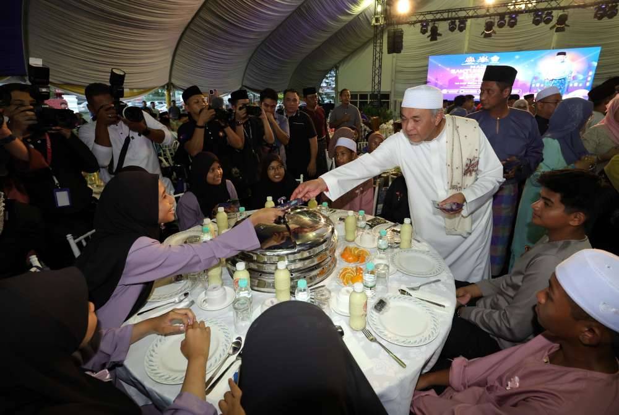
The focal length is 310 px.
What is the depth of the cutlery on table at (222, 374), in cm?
118.8
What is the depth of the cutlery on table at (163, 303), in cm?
167.6
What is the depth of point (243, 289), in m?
1.572
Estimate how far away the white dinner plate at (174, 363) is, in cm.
128.5
